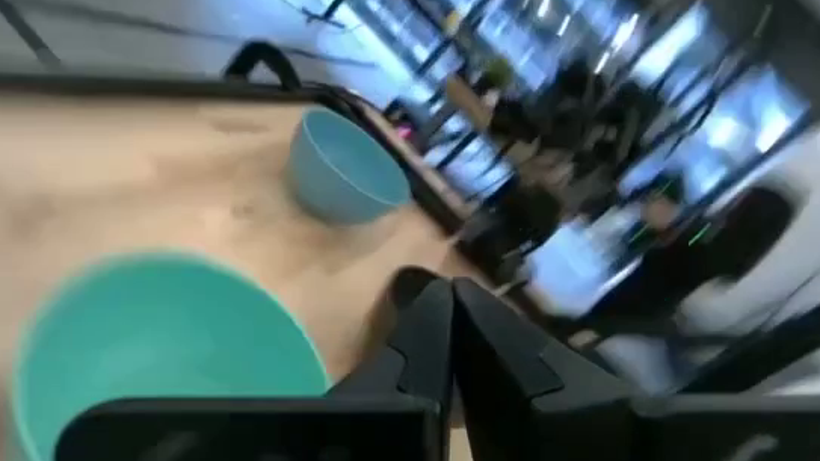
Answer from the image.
Operator: Compute the lateral displacement of the bowl at 329,188 from the center of the fingertips.
A: left by 3 inches
B: right by 3 inches
Robot: A
Operator: what's the forward distance to the bowl at 329,188 from the fingertips along the tool axis
A: 15 inches
B: 24 inches
Robot: A
